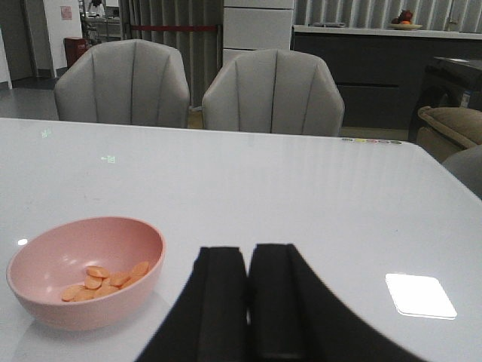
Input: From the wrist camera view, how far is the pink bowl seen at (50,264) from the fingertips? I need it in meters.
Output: 0.30 meters
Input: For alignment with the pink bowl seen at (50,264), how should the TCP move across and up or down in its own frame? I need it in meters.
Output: left 0.18 meters, then down 0.13 meters
